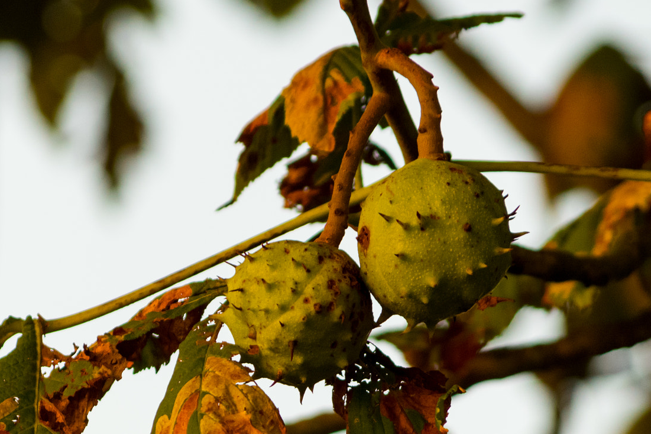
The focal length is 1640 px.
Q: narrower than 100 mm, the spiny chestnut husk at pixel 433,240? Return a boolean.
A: true
